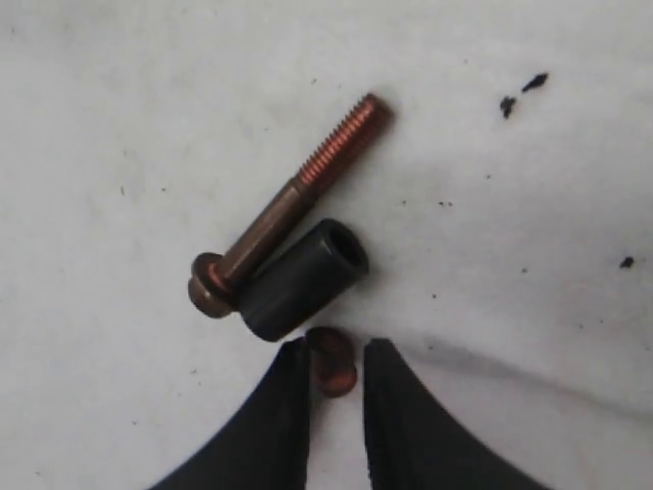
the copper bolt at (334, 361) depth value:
5.0 inches
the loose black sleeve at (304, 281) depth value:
4.8 inches
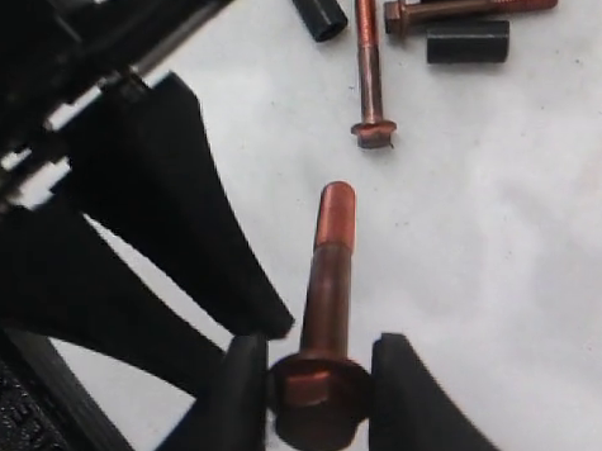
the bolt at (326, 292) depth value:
4.6 inches
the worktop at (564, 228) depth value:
10.1 inches
